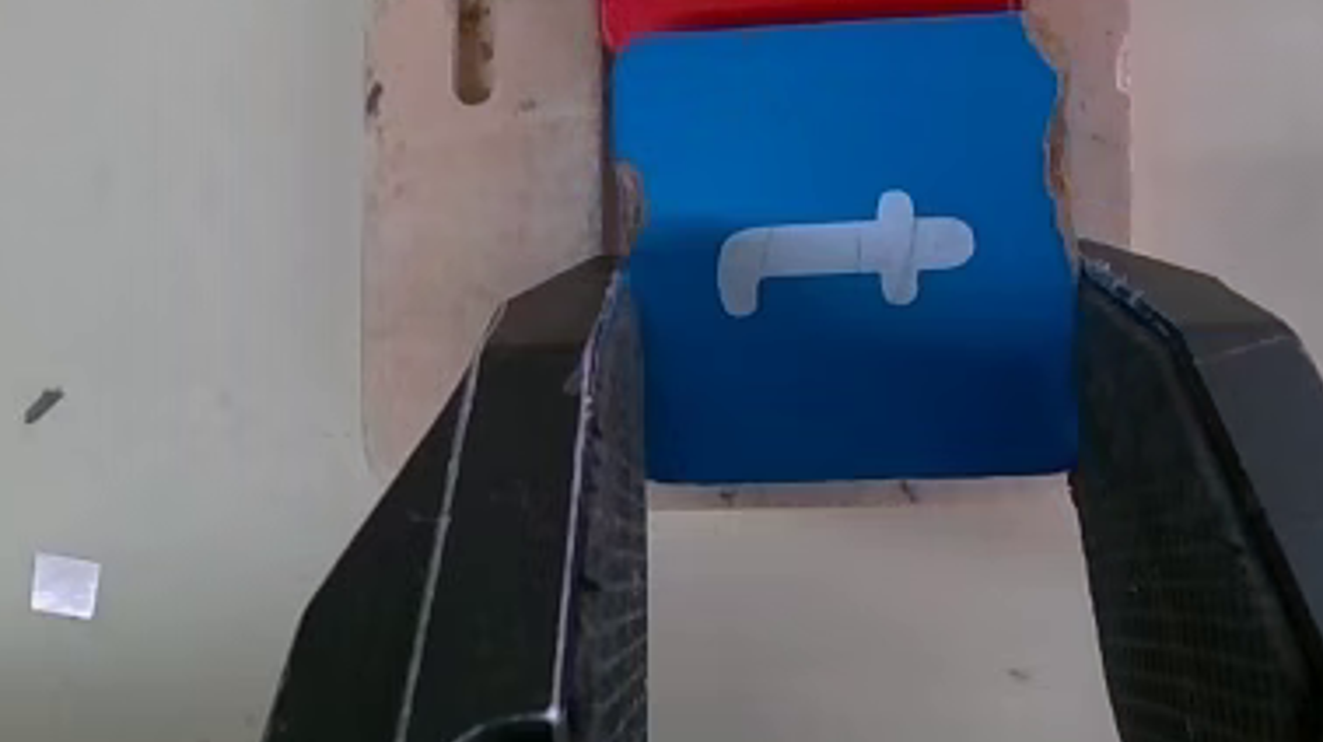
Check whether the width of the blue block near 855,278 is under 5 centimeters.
yes

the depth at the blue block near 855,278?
about 9.0 centimeters

